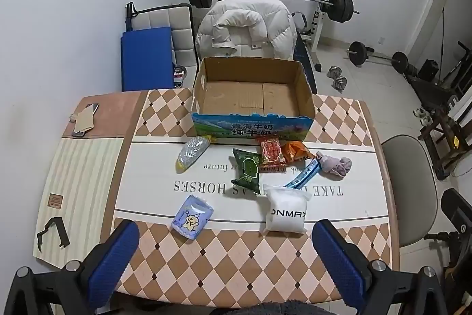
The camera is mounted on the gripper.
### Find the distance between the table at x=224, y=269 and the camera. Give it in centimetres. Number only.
41.3

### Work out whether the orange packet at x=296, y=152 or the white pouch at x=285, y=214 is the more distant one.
orange packet

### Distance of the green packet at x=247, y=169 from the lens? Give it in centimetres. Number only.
47.6

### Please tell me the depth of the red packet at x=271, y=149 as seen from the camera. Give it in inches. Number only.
20.2

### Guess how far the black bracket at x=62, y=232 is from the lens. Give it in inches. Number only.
16.9

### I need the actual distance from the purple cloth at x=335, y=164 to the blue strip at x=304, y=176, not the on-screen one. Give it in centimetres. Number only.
9.0

